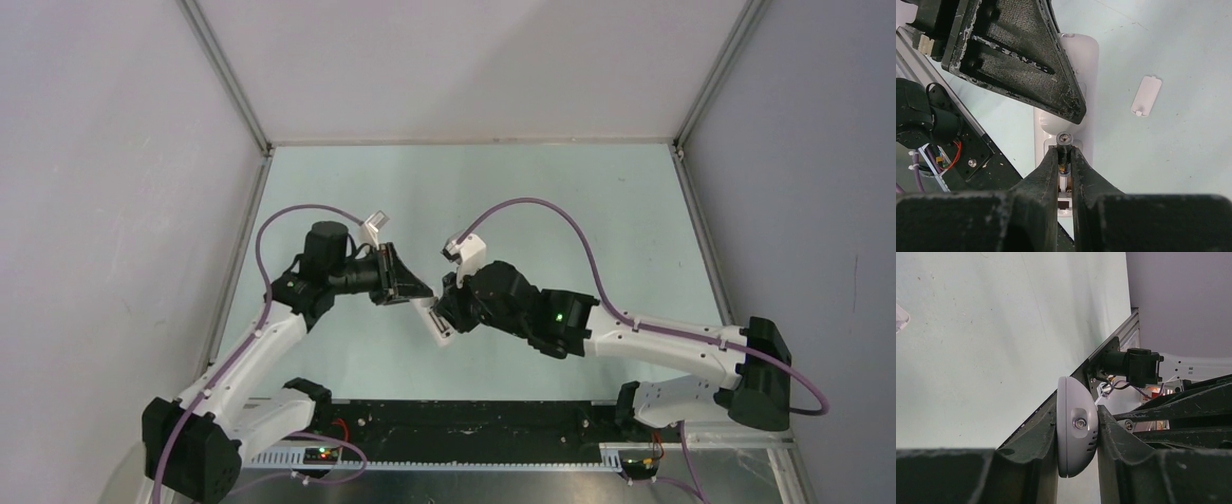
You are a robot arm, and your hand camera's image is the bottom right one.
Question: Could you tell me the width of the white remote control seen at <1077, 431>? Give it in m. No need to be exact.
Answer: I'd say 0.02 meters.

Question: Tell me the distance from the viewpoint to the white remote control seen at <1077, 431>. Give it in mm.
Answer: Estimated at 99 millimeters.

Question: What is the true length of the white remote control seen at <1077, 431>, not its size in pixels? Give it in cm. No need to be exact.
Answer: About 4 centimeters.

